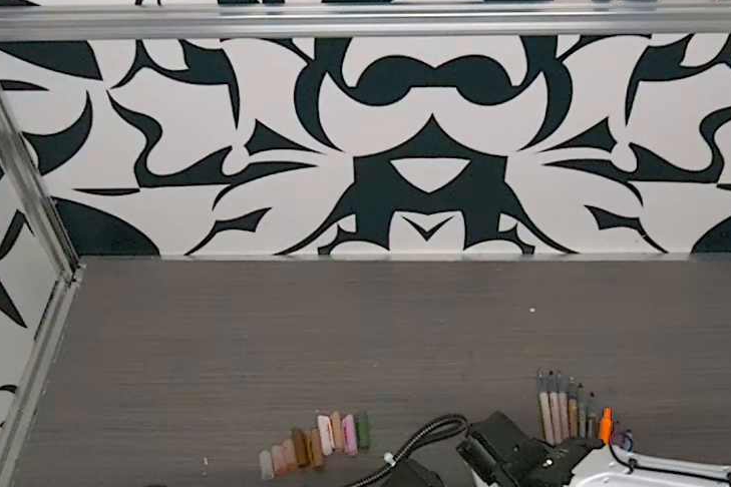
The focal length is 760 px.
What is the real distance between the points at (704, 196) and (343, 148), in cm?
56.9
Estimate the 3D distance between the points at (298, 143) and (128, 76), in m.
0.24
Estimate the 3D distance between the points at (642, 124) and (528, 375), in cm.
39.6
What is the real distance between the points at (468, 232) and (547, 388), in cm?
31.8
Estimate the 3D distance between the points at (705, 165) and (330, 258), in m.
0.60
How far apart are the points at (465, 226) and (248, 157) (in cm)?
35.9
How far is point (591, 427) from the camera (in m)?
1.02
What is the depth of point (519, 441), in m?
0.75
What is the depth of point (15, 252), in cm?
112.7
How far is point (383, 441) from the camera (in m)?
1.01
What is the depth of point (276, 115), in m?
1.08
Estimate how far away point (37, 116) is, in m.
1.07
